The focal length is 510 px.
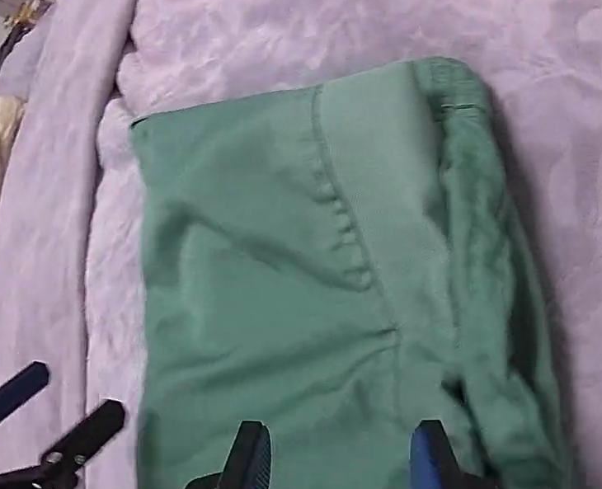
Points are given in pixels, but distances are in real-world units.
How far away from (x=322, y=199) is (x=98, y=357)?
11.41 inches

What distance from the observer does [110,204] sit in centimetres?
49.2

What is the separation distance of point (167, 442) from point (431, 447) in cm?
20.8

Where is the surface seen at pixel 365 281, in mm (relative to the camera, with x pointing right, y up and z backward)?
(27, -16, -214)

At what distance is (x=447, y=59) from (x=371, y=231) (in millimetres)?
90

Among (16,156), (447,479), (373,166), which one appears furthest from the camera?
(16,156)

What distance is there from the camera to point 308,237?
0.23 meters

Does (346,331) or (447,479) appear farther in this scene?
(346,331)

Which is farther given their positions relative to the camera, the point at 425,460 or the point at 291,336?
the point at 291,336

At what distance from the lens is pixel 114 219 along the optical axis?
1.557ft

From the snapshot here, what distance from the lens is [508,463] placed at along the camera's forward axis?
0.15 meters

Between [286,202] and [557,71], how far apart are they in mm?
139

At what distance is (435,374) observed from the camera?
185mm

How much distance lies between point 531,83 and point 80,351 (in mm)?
426

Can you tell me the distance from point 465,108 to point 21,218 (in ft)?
2.04

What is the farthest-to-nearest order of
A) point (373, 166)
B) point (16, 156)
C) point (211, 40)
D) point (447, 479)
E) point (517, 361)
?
point (16, 156), point (211, 40), point (373, 166), point (517, 361), point (447, 479)

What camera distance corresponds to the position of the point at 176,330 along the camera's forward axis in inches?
10.93

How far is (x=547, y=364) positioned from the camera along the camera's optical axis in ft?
0.53

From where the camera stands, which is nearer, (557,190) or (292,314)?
(557,190)

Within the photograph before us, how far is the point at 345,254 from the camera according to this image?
21.9 cm

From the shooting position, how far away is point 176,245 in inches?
11.27

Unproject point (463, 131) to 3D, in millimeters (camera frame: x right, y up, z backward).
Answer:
(67, 48, -201)

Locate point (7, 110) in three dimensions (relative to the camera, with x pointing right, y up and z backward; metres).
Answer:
(-0.569, 0.275, -0.849)
